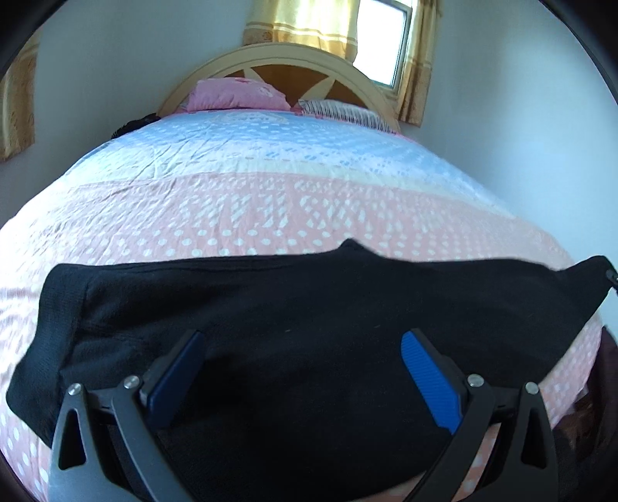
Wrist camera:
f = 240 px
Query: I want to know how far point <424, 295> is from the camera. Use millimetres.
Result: Approx. 172 millimetres.
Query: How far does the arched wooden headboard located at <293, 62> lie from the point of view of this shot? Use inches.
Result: Approx. 49.6 inches.
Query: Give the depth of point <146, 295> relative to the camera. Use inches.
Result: Approx. 4.7 inches.
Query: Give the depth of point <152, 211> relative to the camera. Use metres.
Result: Approx. 0.230 metres.
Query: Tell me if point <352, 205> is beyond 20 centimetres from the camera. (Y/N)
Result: Y.
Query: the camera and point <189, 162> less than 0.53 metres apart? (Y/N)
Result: Y.
